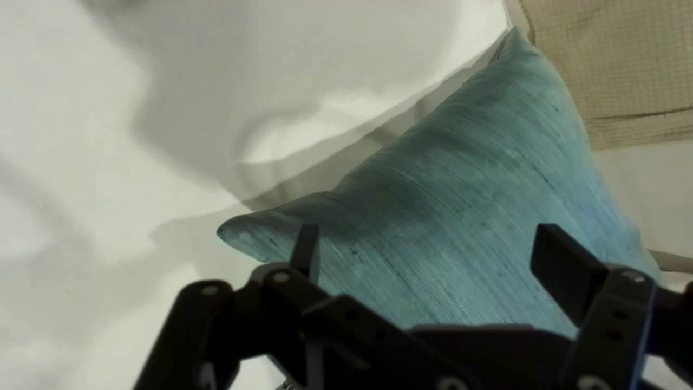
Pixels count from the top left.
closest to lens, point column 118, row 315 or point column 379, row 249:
Point column 379, row 249
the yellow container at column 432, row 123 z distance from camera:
Yellow container not found
